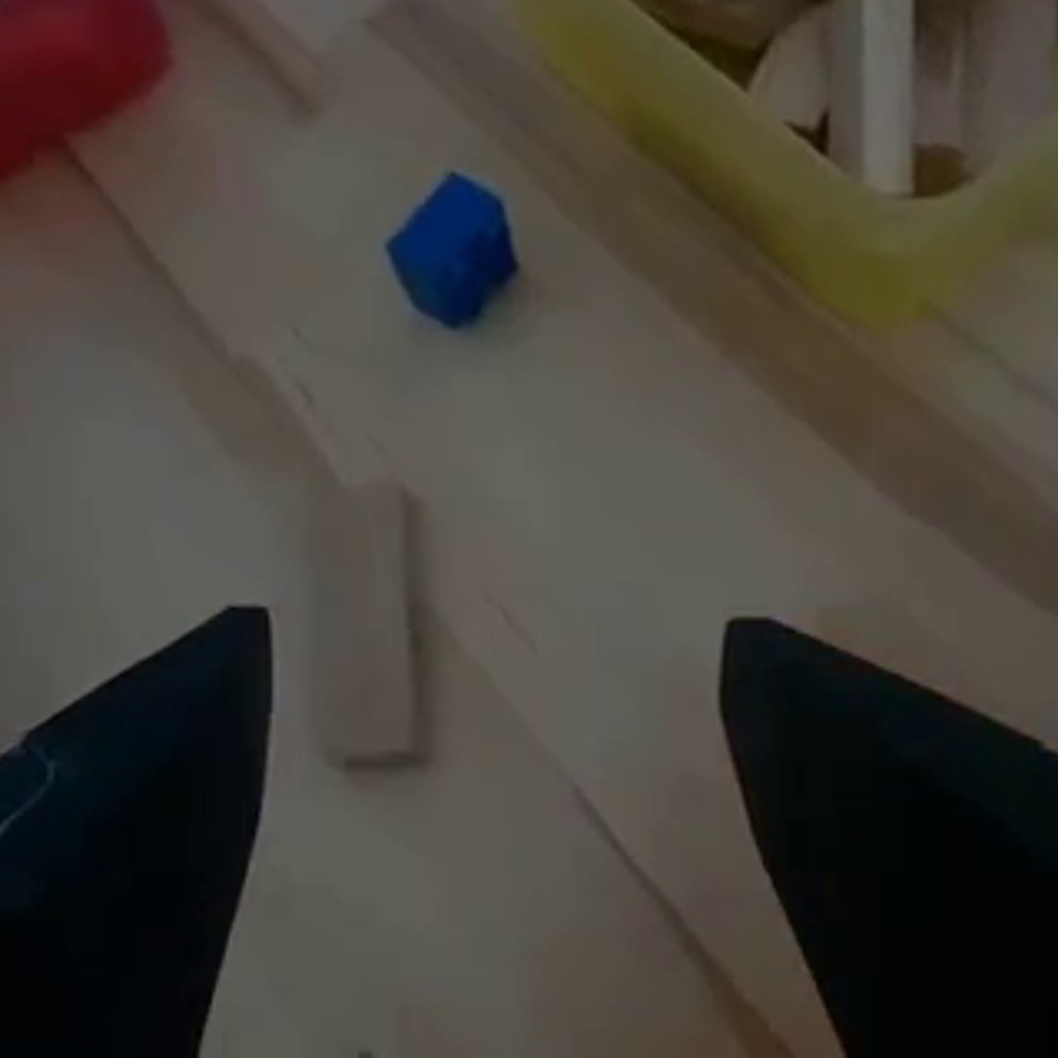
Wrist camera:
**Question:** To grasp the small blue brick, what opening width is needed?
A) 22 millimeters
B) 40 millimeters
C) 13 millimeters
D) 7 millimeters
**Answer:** B

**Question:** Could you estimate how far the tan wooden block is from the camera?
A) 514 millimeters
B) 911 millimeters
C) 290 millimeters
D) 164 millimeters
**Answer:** C

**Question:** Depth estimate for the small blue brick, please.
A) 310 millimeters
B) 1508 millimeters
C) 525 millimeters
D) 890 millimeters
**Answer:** A

